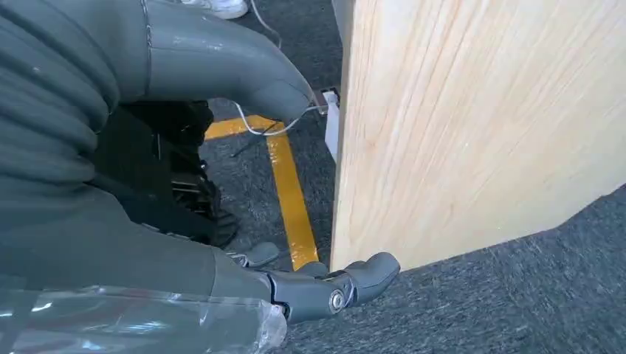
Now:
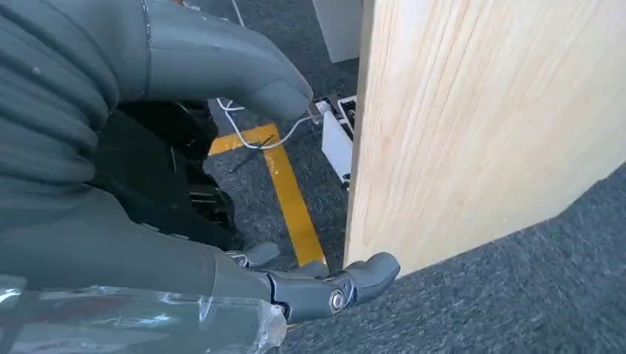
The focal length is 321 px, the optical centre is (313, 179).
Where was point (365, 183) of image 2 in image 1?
[350, 183]
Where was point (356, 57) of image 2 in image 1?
hidden
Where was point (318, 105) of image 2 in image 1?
[325, 95]
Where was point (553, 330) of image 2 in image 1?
[536, 341]
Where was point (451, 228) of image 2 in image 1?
[442, 232]
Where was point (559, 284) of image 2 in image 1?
[549, 296]
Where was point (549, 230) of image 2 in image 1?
[546, 241]
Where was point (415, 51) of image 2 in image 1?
[400, 55]
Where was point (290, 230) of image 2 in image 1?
[285, 219]
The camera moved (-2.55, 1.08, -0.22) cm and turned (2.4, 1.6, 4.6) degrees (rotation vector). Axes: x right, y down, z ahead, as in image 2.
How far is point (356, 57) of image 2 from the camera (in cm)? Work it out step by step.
In image 1: hidden, so can't triangulate
Estimated depth: about 113.3 cm
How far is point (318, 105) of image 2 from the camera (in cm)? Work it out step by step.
In image 1: (325, 95)
Lens distortion: small
Without the rotation = (325, 95) rotated by (-2.4, -1.6, -4.6) degrees = (310, 109)
Shift in x = 310 - 318 = -8 px, too small to triangulate
Estimated depth: about 96.4 cm
